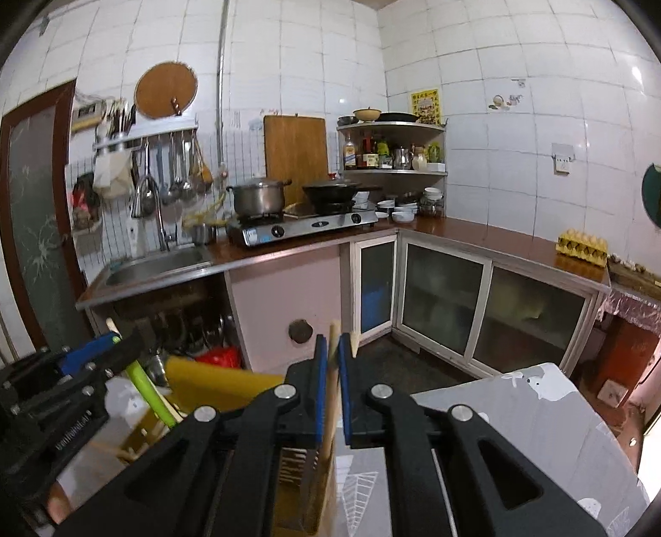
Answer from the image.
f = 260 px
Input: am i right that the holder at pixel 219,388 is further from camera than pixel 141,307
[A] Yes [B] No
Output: B
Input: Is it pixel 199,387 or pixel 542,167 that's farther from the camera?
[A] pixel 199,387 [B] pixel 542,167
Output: B
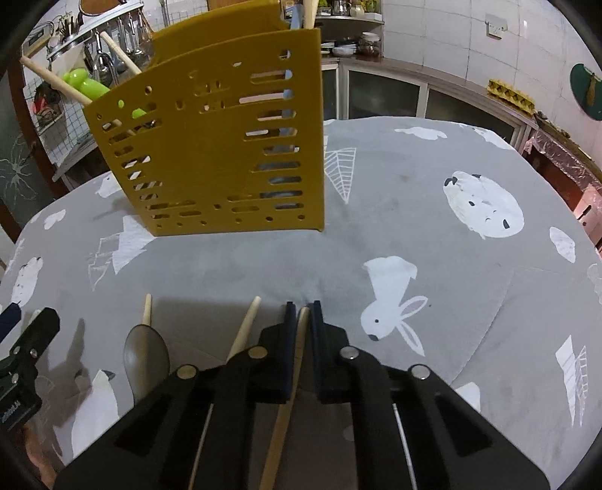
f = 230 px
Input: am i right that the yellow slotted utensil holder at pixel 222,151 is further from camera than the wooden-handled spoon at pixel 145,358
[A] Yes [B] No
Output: A
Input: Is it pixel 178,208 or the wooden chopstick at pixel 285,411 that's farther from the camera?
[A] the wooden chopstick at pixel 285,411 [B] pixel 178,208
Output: B
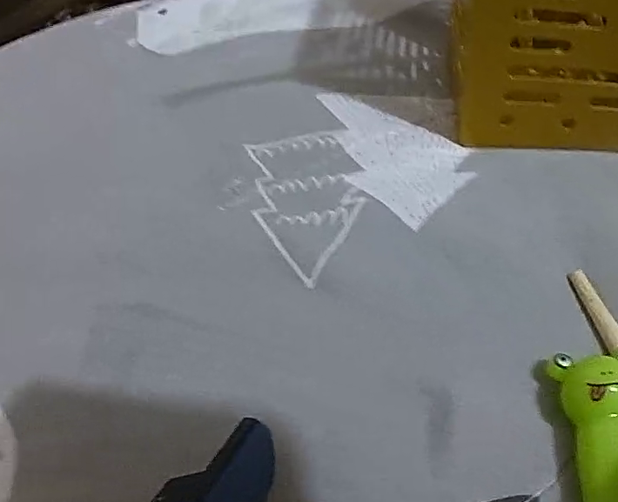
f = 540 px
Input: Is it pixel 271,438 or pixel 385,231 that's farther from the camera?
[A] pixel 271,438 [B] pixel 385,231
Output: B
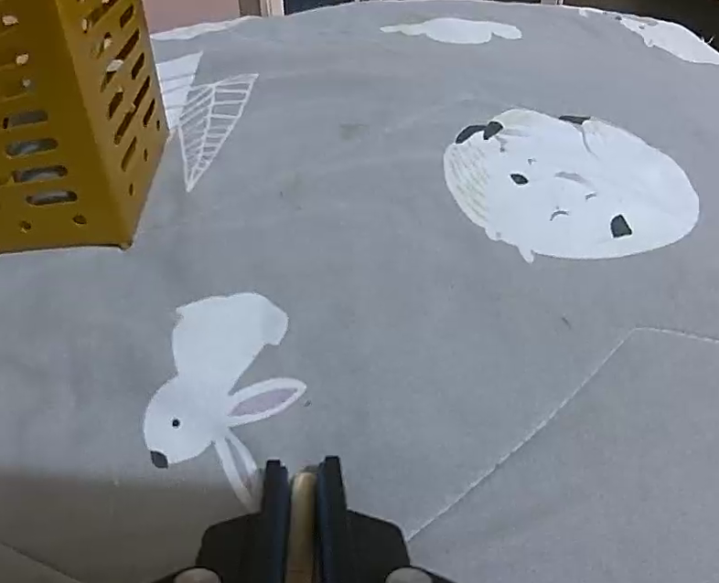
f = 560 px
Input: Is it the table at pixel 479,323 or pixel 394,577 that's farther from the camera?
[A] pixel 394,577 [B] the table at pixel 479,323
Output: B
